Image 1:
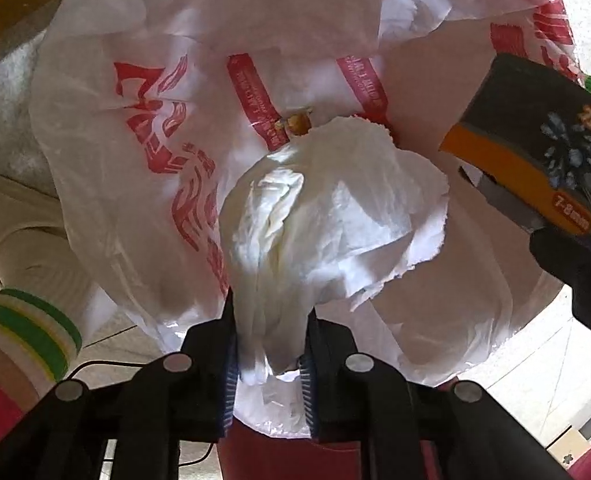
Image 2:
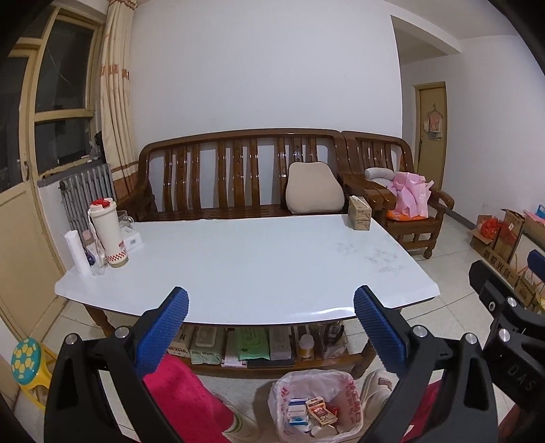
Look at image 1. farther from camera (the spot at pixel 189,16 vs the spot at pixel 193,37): The spot at pixel 193,37
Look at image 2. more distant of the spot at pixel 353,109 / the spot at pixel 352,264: The spot at pixel 353,109
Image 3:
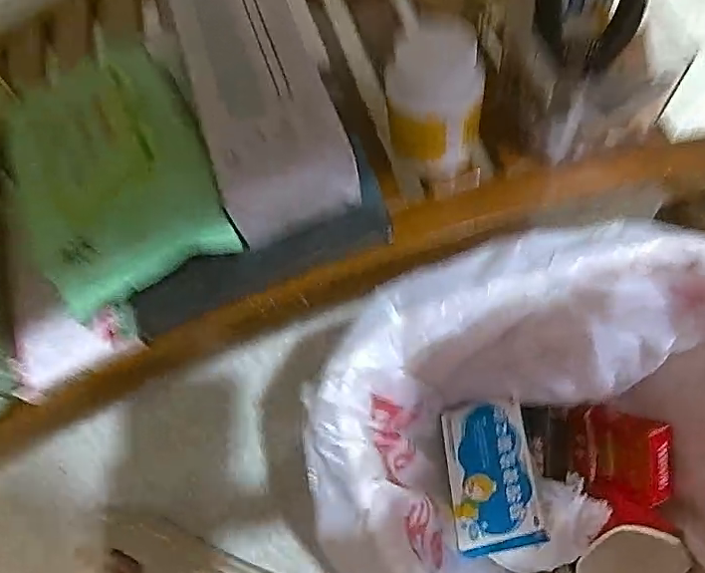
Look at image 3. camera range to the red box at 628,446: 14.5 inches
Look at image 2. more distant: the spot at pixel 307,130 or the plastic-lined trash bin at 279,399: The spot at pixel 307,130
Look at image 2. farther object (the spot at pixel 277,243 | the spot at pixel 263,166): The spot at pixel 263,166
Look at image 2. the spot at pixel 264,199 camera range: 64.6 inches
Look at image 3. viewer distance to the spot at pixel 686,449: 13.4 inches
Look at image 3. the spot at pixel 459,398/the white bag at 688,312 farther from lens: The spot at pixel 459,398
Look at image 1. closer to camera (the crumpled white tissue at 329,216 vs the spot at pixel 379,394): The spot at pixel 379,394
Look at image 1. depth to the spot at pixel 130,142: 4.5 inches
